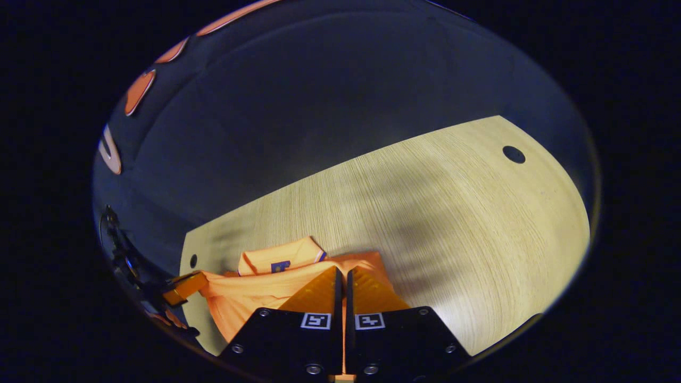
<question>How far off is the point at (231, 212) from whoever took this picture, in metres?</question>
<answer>0.348 meters</answer>
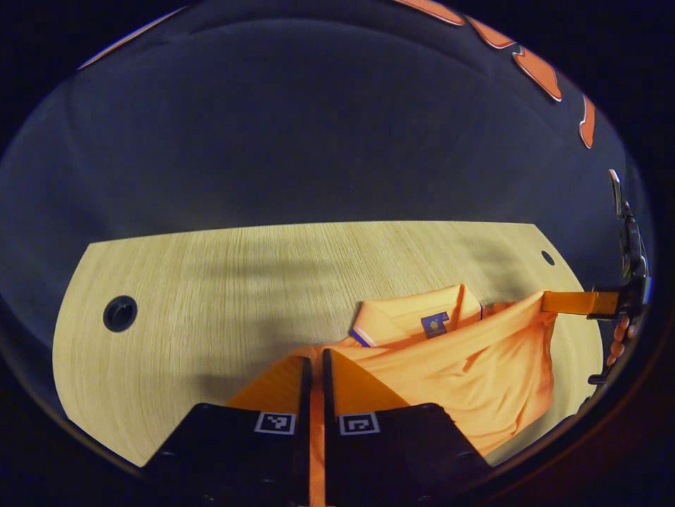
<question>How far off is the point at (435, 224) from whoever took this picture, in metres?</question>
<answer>0.374 meters</answer>
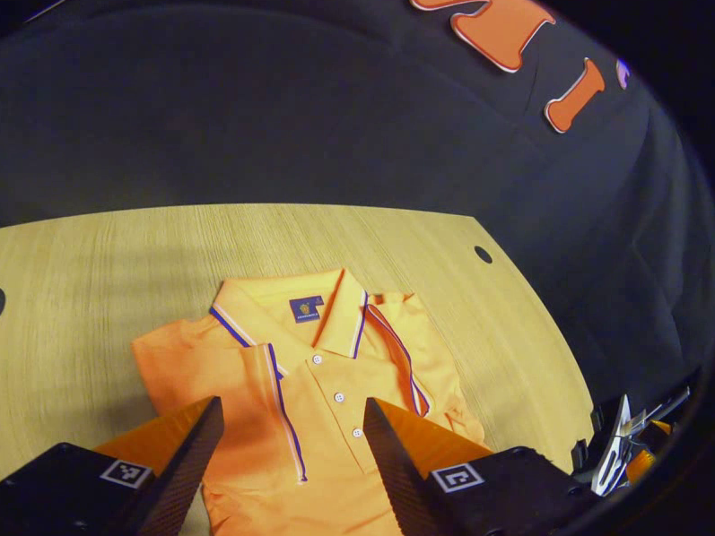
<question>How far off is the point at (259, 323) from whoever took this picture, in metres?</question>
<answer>0.275 meters</answer>
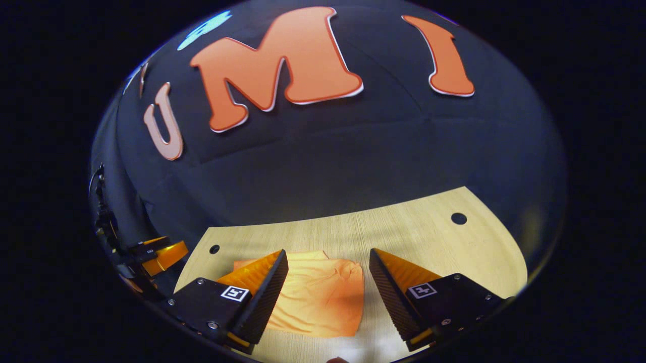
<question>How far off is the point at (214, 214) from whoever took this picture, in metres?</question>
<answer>0.522 meters</answer>
